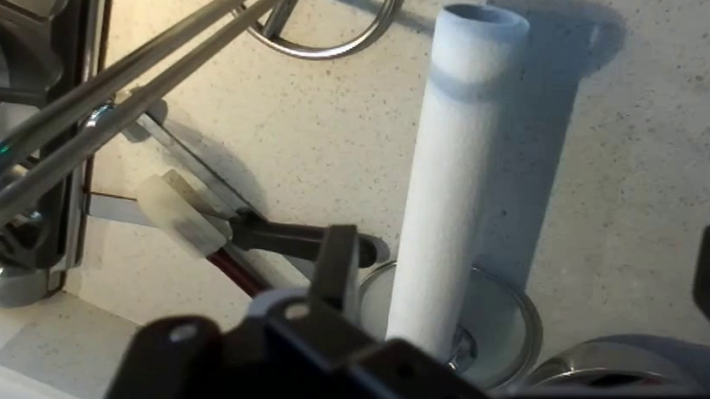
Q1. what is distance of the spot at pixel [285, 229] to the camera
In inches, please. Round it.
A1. about 22 in

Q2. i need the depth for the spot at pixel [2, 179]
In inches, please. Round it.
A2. about 8 in

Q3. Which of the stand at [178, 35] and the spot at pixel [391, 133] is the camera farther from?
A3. the spot at pixel [391, 133]

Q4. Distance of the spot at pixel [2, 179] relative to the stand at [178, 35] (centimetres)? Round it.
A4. about 10 cm

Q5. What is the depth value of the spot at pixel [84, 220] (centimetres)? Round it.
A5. about 63 cm

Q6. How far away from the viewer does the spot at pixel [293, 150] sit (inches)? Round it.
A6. about 21 in

